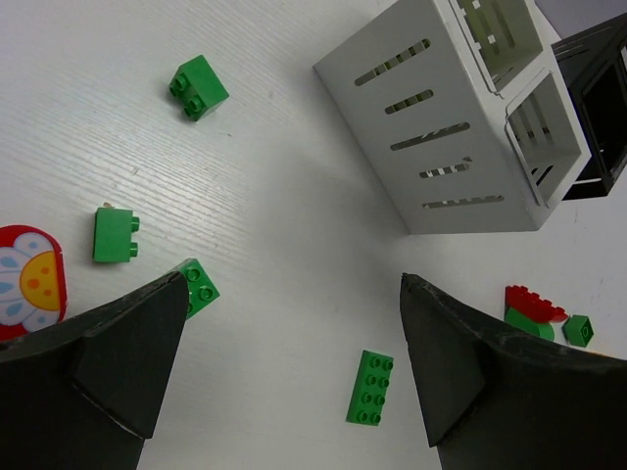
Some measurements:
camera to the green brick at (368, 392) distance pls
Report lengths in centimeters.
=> 34.7 centimeters
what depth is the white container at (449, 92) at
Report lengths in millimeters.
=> 260 millimeters
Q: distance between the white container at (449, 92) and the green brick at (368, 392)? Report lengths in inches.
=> 10.1 inches
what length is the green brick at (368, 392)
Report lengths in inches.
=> 2.5 inches
